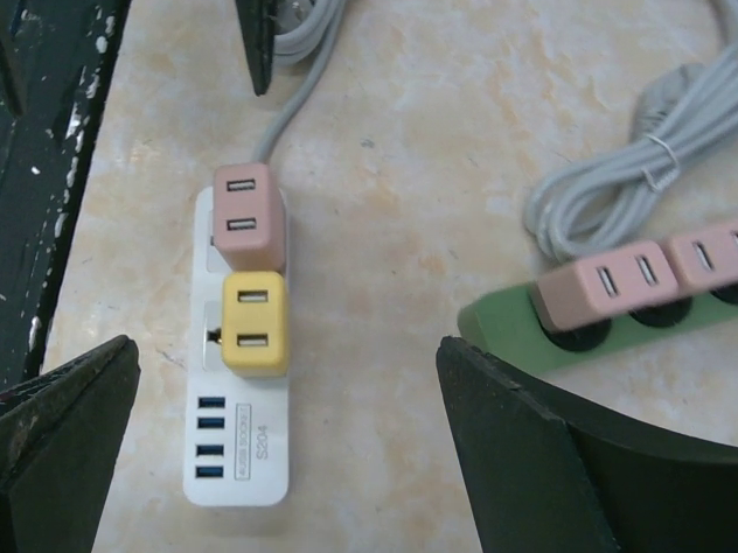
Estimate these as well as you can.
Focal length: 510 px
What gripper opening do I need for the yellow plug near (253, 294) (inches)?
1.0in or so.
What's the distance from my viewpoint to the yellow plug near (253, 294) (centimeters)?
Estimated at 20.8cm.
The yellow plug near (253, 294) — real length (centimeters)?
It measures roughly 4.3cm.
